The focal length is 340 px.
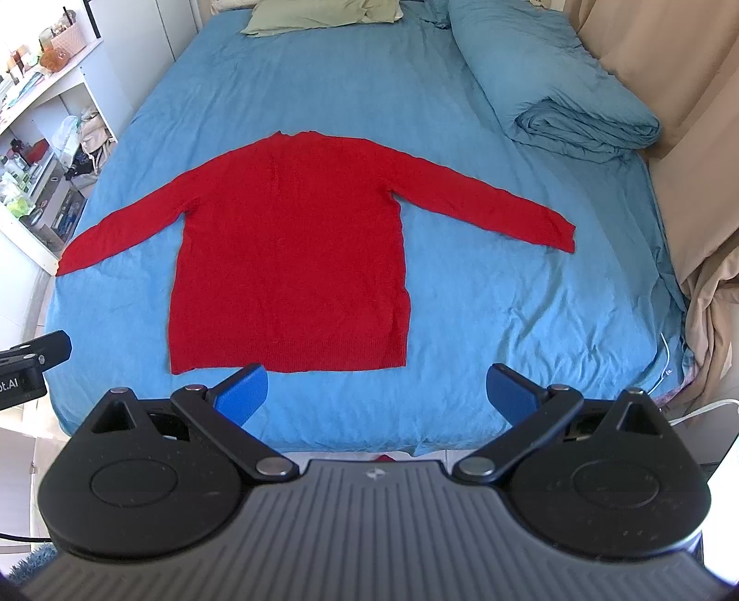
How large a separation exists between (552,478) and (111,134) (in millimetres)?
1391

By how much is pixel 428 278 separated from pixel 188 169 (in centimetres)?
67.5

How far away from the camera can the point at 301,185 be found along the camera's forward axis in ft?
2.425

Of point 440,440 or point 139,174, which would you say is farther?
point 139,174

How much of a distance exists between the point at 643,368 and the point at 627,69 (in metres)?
1.023

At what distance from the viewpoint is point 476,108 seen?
0.908 metres

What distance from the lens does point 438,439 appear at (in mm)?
534

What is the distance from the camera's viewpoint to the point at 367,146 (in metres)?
0.796

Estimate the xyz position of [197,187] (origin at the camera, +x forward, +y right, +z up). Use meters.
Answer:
(0.732, -0.438, 0.262)

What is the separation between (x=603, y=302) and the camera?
0.641 metres

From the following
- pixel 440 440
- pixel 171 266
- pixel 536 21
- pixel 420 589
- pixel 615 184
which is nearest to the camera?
pixel 420 589

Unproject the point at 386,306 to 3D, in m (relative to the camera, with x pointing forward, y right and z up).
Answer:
(0.622, 0.017, -0.019)

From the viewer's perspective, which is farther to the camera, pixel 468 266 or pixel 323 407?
pixel 468 266

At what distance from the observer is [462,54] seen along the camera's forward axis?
3.414ft

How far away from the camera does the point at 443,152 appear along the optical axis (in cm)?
81.3

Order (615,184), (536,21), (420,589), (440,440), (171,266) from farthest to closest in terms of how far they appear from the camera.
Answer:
(536,21) → (615,184) → (171,266) → (440,440) → (420,589)

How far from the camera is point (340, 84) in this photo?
0.950m

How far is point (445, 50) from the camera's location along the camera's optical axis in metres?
1.095

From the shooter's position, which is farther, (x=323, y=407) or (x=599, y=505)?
(x=323, y=407)

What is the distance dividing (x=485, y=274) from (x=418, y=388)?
26.7 cm

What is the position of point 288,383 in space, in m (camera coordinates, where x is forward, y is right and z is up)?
(0.554, -0.149, -0.147)

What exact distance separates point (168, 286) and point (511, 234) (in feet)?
2.408

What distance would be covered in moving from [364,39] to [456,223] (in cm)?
98.3
